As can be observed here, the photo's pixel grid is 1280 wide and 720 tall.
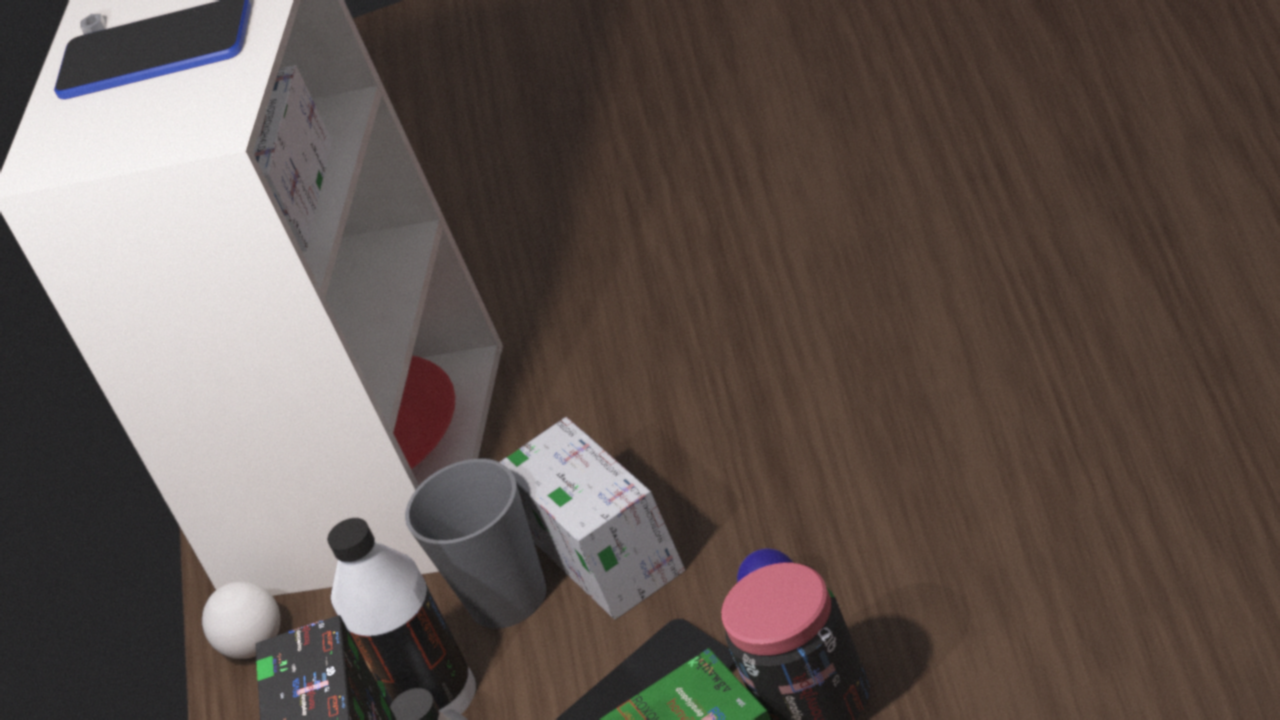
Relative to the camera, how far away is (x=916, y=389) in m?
2.47

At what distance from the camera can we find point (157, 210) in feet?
7.48

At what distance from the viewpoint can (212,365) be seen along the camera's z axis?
2374mm

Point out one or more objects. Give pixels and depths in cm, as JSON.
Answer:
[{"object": "bottle", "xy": [396, 618], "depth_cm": 230.3}, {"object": "jar", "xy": [794, 645], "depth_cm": 218.5}]

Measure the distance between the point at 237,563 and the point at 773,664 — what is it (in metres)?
0.50

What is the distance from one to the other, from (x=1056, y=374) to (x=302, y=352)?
54.3 cm

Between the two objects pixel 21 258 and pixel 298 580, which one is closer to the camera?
pixel 298 580

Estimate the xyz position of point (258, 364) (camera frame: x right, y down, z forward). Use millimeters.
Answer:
(-268, 3, 2368)

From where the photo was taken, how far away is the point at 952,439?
7.945 feet

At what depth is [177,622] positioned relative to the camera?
3.65 m

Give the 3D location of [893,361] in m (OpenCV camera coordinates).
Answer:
(0.188, 0.001, 2.505)

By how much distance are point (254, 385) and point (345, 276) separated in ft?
0.65

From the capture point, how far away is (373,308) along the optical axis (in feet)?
8.25

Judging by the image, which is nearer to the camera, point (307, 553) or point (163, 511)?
point (307, 553)

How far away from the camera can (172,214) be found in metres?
2.28

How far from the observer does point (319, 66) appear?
248.4cm

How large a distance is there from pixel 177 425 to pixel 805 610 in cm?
50.9
